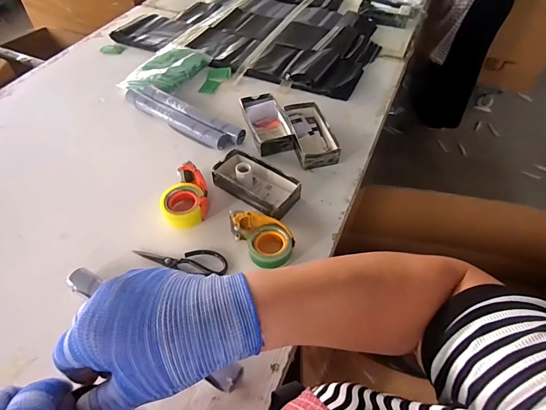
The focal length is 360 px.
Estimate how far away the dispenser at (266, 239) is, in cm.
79.1
